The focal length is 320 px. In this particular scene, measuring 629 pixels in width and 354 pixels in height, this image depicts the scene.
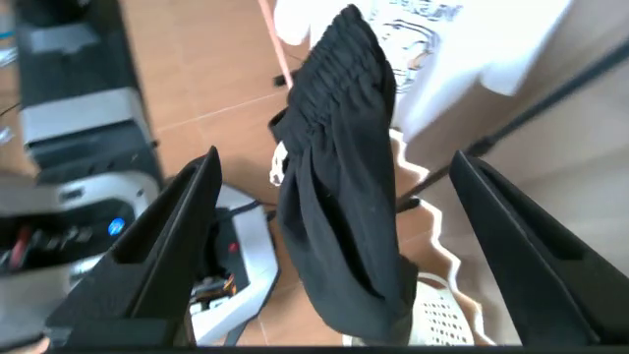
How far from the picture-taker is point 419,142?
54.73 inches

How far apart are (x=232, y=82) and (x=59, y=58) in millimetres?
1059

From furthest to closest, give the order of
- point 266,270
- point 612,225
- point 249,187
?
point 249,187
point 266,270
point 612,225

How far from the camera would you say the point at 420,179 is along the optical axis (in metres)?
1.372

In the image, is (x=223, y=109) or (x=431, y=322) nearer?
(x=431, y=322)

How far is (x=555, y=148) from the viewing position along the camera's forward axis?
732mm

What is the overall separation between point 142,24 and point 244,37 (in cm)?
47.0

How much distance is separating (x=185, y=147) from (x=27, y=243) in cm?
108.4

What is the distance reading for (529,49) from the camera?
2.007 feet

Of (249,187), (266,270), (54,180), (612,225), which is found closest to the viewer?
(54,180)

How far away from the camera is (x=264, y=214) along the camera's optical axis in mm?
1062

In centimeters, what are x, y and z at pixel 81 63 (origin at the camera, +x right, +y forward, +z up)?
(-31.7, 43.5, 15.8)

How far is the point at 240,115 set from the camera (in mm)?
1417

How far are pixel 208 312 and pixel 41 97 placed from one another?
71.4cm

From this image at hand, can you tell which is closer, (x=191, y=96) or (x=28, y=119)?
(x=28, y=119)

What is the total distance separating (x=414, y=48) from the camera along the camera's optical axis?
0.669 metres

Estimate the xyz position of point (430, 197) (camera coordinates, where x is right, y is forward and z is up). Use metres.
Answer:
(0.518, 1.338, -0.084)

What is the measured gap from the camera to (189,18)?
1511 mm

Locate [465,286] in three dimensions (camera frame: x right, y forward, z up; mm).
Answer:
(635, 1269, -444)

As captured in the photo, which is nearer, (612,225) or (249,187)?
(612,225)

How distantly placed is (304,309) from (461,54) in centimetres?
99.8

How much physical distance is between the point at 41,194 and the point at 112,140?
0.335 ft

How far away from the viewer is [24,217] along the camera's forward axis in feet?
1.169
